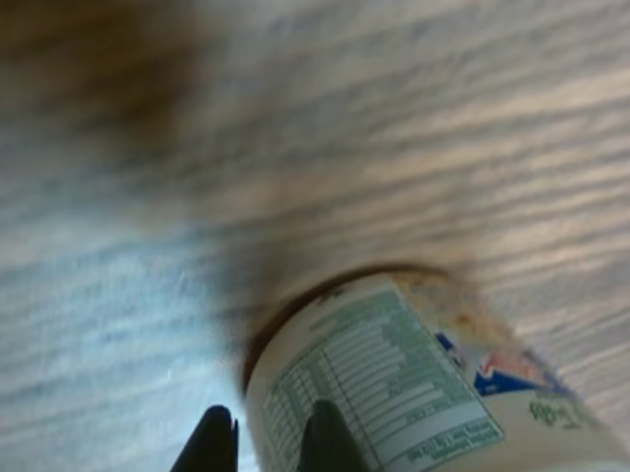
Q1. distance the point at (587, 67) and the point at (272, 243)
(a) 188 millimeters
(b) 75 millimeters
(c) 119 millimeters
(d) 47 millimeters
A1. b

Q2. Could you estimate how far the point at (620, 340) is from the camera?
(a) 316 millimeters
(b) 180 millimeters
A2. b

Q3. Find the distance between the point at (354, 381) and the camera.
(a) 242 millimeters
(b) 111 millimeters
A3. b

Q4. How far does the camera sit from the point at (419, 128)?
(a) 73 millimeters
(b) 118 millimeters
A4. b

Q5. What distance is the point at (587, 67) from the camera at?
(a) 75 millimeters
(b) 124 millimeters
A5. b

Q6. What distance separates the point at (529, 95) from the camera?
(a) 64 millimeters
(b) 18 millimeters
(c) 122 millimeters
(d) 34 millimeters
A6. c

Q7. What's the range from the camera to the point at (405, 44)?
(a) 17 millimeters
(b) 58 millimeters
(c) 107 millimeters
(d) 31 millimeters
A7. c

